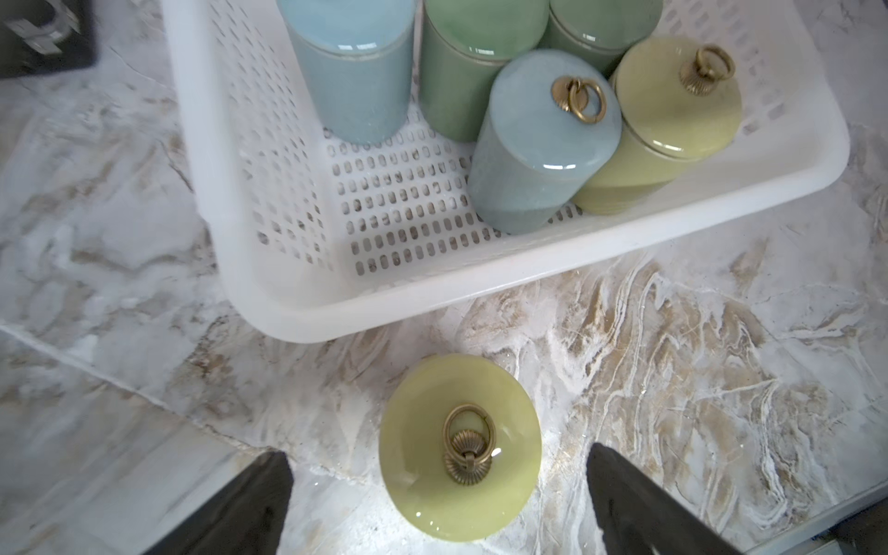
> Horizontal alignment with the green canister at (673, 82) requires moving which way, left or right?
The green canister at (673, 82)? right.
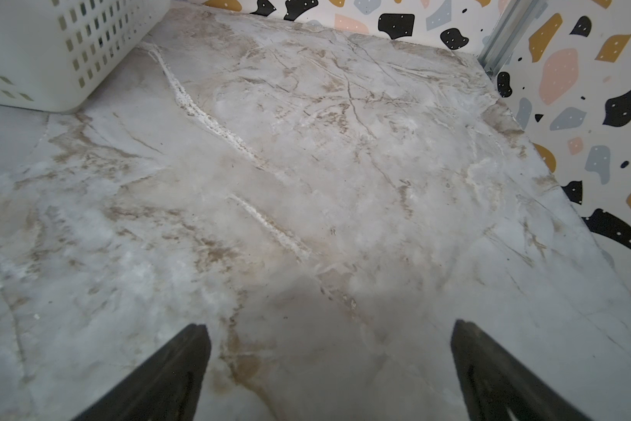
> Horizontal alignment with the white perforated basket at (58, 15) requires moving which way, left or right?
The white perforated basket? left.
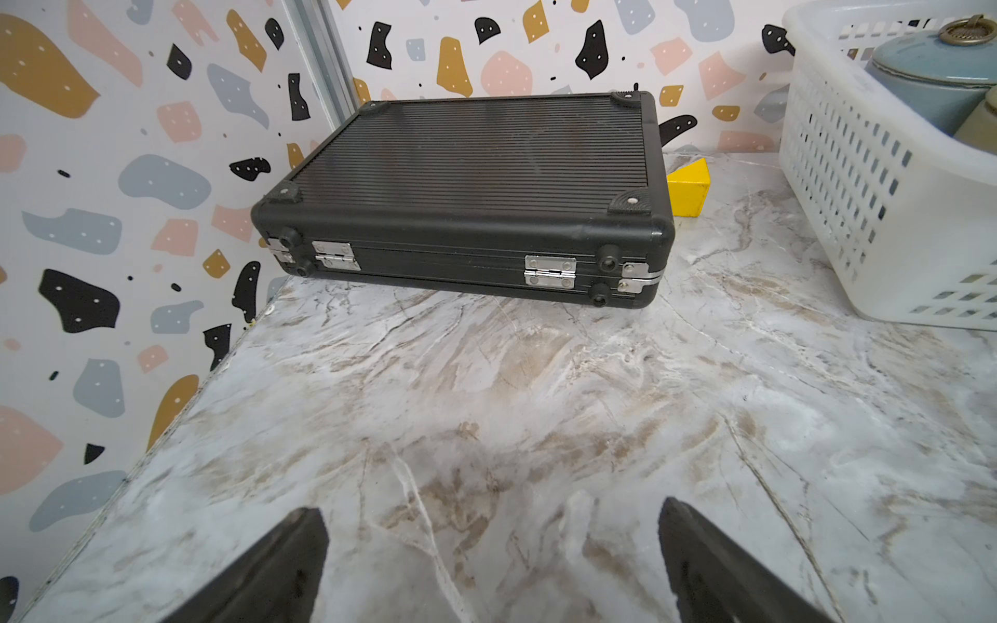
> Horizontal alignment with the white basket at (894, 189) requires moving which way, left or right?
The white basket? right.
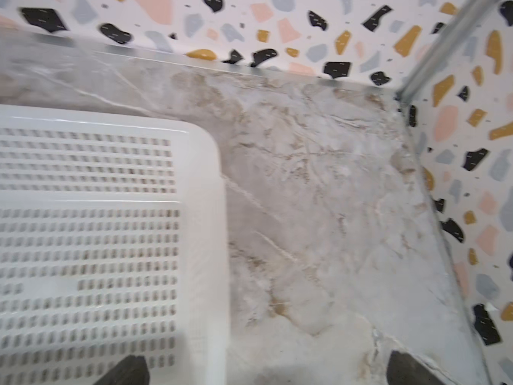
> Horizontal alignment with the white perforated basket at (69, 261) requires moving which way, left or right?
The white perforated basket? left.
